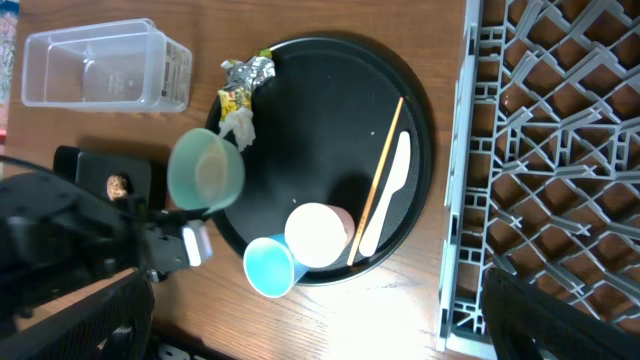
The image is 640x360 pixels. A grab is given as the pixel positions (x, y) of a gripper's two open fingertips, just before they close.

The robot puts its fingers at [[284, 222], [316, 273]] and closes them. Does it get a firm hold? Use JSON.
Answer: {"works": true}

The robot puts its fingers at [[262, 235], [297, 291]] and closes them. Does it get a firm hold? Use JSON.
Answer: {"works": true}

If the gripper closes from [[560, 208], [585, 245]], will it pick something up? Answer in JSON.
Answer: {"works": false, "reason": "slips"}

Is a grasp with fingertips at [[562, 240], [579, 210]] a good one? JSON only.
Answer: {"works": true}

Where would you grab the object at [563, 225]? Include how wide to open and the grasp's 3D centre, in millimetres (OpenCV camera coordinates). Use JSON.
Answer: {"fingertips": [[569, 242], [577, 211]], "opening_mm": 36, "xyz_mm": [287, 54, 360]}

